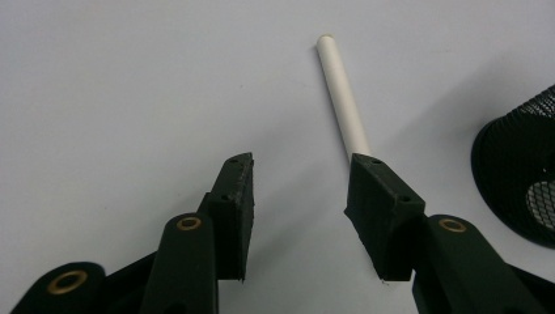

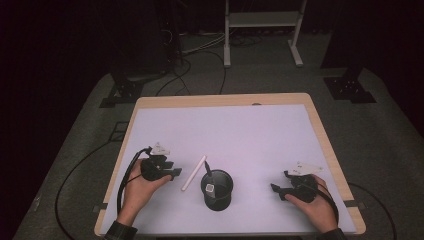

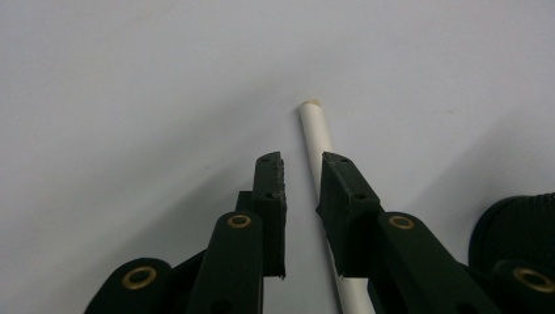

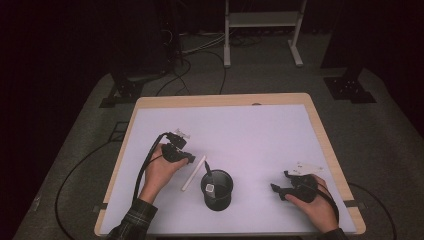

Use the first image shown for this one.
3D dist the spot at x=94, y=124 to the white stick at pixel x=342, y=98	5.7 inches.
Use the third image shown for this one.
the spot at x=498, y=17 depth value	8.0 inches.
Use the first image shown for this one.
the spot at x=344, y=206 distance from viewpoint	6.1 inches.
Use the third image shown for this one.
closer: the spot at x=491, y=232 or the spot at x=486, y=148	The spot at x=491, y=232.
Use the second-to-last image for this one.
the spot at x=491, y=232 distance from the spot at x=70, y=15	10.3 inches.
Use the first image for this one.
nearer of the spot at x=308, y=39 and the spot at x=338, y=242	The spot at x=338, y=242.
